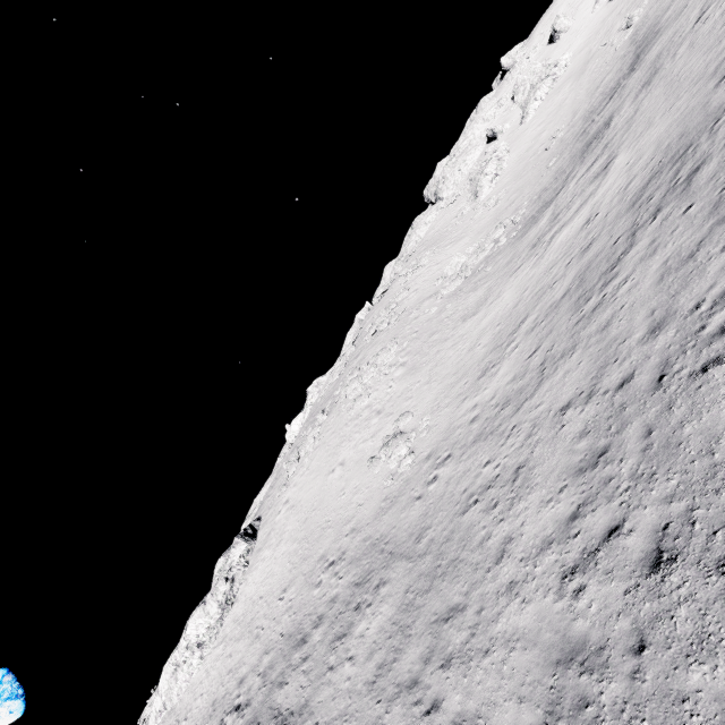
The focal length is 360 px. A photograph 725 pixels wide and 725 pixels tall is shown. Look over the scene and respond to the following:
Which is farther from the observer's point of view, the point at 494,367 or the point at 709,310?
the point at 494,367

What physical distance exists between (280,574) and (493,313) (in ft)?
73.1

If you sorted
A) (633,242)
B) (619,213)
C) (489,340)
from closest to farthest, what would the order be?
1. (633,242)
2. (619,213)
3. (489,340)

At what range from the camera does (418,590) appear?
1206 centimetres

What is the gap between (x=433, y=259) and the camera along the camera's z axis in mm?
45469

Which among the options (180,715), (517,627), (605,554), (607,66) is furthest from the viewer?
(607,66)

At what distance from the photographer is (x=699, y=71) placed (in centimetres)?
1727

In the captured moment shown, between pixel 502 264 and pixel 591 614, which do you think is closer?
pixel 591 614

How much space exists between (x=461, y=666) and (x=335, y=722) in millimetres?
5681

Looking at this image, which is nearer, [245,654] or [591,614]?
[591,614]

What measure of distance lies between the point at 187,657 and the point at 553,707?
31417 millimetres

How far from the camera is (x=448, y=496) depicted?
14.3 metres

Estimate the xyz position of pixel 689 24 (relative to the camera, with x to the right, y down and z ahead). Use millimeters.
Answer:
(20891, -21615, 23172)

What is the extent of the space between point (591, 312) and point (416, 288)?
2969cm

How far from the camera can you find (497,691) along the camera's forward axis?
289 inches

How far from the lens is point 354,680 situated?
1182 cm

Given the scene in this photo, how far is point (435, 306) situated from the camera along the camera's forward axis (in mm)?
32344

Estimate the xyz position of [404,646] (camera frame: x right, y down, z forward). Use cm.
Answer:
(127, 849, 1084)

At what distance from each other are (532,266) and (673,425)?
16.6m

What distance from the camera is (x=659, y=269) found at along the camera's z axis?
1102 cm

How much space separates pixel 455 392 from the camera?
2025 cm

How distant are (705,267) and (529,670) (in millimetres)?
10311

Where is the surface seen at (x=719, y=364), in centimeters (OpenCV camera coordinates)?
(719, 3, 730)
